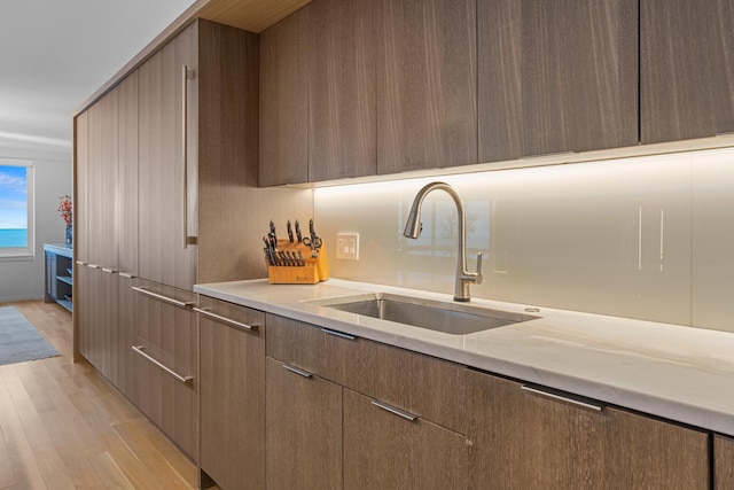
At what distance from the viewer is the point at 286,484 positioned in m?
1.65

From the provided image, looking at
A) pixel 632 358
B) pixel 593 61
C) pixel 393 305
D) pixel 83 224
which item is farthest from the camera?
pixel 83 224

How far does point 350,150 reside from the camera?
1.86 metres

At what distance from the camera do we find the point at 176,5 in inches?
105

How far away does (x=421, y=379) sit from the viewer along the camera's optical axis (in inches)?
45.9

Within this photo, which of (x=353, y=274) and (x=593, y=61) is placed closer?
(x=593, y=61)

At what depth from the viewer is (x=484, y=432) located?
103 centimetres

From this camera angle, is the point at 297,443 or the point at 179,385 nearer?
the point at 297,443

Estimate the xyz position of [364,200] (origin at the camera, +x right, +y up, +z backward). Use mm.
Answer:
(-13, 207, -2293)

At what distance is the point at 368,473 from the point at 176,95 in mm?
1964

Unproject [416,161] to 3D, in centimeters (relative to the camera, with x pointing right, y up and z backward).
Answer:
(16, 27, -161)

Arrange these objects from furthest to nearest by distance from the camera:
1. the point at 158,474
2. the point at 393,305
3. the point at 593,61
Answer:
1. the point at 158,474
2. the point at 393,305
3. the point at 593,61

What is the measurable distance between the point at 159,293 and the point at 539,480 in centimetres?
217

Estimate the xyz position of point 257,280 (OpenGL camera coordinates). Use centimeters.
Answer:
(-52, -17, -237)

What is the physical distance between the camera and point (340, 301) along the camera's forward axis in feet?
6.08

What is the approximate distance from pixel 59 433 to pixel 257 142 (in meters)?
1.98

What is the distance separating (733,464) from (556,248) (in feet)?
3.08

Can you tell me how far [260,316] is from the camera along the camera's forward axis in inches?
69.4

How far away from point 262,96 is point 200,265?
854 mm

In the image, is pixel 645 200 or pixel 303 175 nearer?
pixel 645 200

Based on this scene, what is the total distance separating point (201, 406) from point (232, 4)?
1.73 m

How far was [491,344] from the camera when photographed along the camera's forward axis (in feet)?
3.57

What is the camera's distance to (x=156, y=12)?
9.13ft
